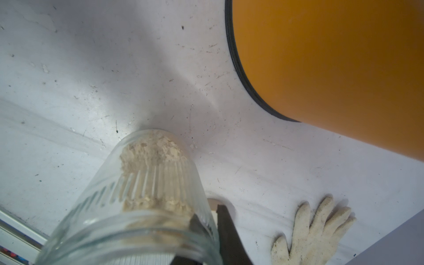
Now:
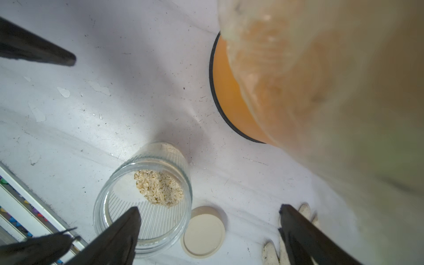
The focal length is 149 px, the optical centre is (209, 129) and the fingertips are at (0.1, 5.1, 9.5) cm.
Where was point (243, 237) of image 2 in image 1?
[252, 231]
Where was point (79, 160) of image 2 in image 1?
[21, 137]
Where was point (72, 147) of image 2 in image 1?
[5, 117]
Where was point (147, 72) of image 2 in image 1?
out of view
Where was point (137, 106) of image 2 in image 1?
[106, 54]
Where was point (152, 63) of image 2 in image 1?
out of view
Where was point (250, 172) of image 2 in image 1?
[270, 159]
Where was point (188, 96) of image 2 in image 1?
[189, 43]
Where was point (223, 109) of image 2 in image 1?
[242, 66]
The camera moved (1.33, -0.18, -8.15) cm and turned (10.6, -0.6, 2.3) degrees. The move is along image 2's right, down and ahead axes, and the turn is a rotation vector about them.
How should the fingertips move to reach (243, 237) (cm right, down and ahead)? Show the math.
Same point in image 1: (252, 231)
Lens distortion: small
Without the rotation = (252, 231) rotated by (-10.6, 0.6, -2.3) degrees = (266, 276)
Disparity in y = 276 − 237 = 39 px
Pixels from centre = 276 − 129 = 147 px
Depth = (focal length × move down − pixels from centre × move ahead) / disparity = (149 × (-0.18) − 147 × (-8.15)) / 39 = (-26.82 − (-1198.05)) / 39 = 1171.23 / 39 = 30.0 cm
Right of the camera ≈ 7.0 cm
Down from the camera ≈ 20.3 cm
From the fingertips = (right, down, depth) − fingertips = (7.0, 20.3, 30.0) − (0.1, 5.1, 9.5) = (6.9, 15.2, 20.5) cm
Between the fingers? no
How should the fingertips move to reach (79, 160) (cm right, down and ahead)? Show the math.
Same point in image 1: (21, 137)
Lens distortion: small
Without the rotation = (21, 137) rotated by (-10.6, 0.6, -2.3) degrees = (20, 173)
Disparity in x = 20 − 79 = -59 px
Pixels from centre = 20 − 209 = -189 px
Depth = (focal length × move right − pixels from centre × move ahead) / disparity = (149 × 1.33 − (-189) × (-8.15)) / (-59) = (198.17 − 1540.35) / (-59) = -1342.18 / (-59) = 22.7 cm
Right of the camera ≈ -19.9 cm
Down from the camera ≈ 4.4 cm
From the fingertips = (right, down, depth) − fingertips = (-19.9, 4.4, 22.7) − (0.1, 5.1, 9.5) = (-20.0, -0.7, 13.2) cm
Between the fingers? no
